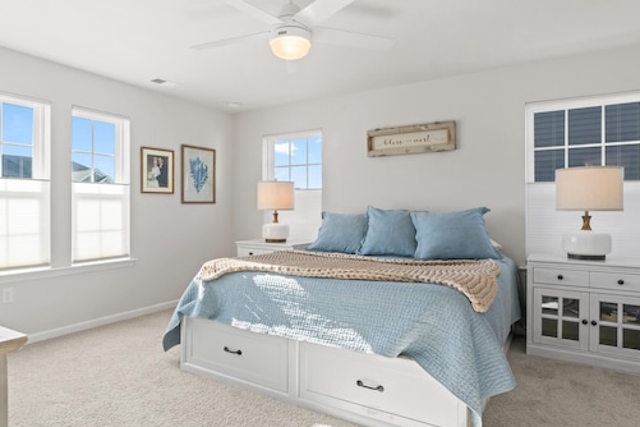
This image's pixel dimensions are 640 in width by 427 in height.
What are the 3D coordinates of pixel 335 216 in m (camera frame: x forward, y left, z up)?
(4.05, -0.14, -0.03)

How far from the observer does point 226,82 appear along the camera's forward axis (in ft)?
13.6

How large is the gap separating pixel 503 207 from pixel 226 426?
9.51 feet

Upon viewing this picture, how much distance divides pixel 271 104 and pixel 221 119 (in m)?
0.72

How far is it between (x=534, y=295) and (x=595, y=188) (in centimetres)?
88

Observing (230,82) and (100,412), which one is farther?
(230,82)

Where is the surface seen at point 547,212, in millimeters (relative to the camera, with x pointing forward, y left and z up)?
(3677, -1933, 6)

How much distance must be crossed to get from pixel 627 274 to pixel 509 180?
1.18 metres

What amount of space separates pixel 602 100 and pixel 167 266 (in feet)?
14.4

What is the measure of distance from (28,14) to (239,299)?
227 cm

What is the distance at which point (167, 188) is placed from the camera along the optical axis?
181 inches

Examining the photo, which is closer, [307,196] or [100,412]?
[100,412]

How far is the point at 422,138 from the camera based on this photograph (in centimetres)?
415

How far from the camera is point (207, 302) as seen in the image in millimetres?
2717

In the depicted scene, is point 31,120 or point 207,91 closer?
point 31,120

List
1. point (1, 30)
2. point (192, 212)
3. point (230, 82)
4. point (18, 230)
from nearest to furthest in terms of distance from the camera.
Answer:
point (1, 30) < point (18, 230) < point (230, 82) < point (192, 212)

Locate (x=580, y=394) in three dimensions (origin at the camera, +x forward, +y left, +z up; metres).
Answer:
(2.57, -1.54, -1.07)

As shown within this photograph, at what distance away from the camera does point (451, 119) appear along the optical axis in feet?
13.3

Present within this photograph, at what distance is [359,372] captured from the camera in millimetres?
2215

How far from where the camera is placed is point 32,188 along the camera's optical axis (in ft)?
11.5

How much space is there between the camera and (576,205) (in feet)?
10.0

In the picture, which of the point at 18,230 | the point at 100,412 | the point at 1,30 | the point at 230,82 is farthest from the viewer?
the point at 230,82

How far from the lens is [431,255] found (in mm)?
3350
